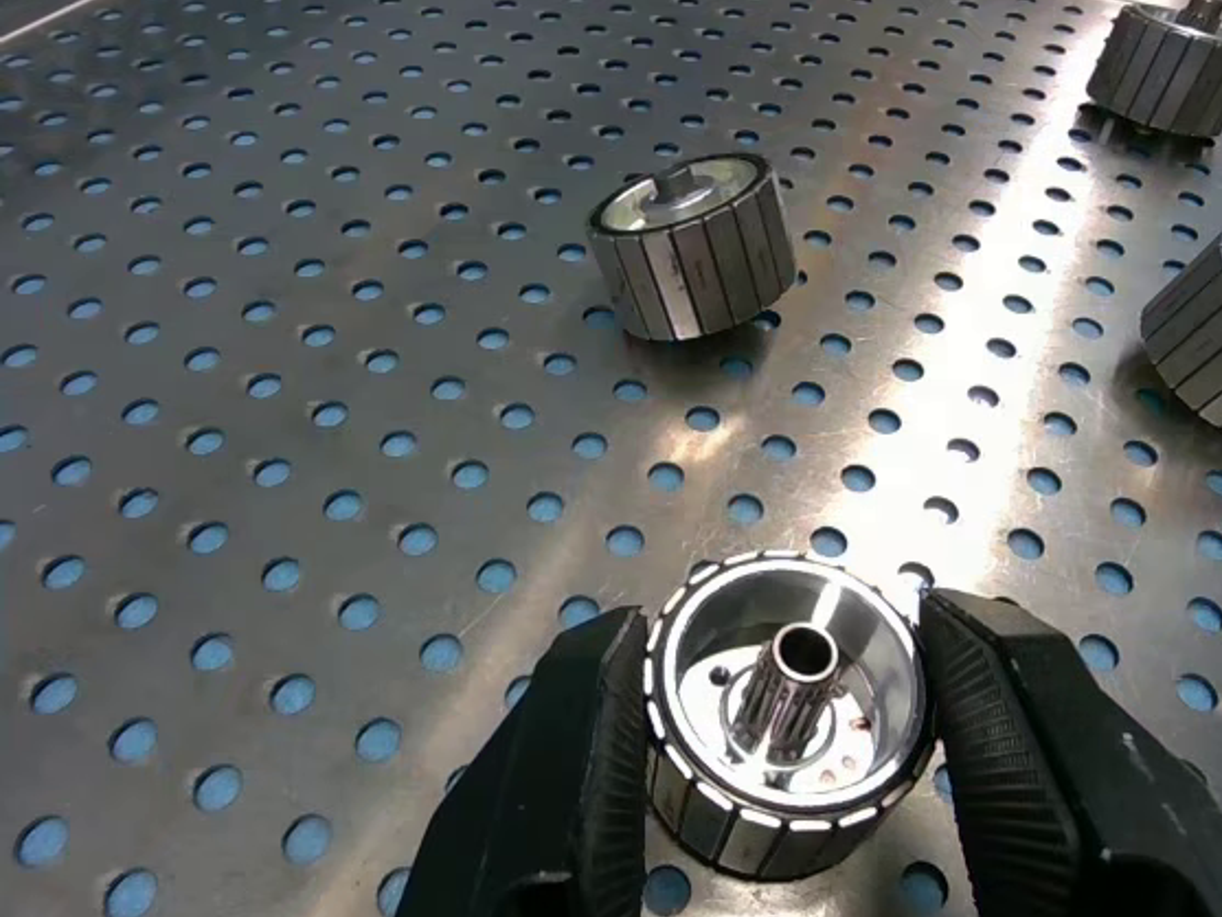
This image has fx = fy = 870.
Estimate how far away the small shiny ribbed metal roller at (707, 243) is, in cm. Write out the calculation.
Actual size ~ 3.4 cm
Edge pixels: (607, 282), (781, 215)
Size in the image = sqrt((781 - 607)**2 + (282 - 215)**2) = 186 px
Depth = focal length * actual size / size in the image = 870 * 3.4 / 186 = 15.9 cm
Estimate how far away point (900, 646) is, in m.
0.121
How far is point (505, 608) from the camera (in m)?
0.136
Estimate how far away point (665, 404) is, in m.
0.163
